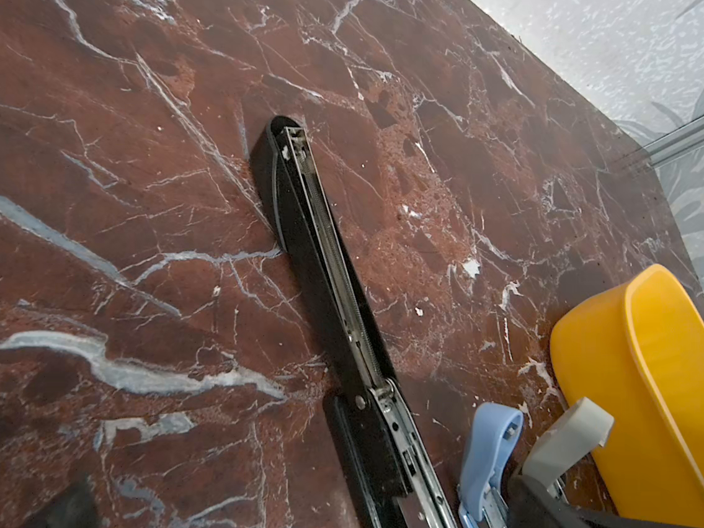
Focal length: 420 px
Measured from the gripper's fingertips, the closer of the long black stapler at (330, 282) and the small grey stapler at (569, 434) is the long black stapler.
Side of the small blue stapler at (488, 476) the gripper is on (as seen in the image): left
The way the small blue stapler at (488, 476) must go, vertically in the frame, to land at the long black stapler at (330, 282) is up.
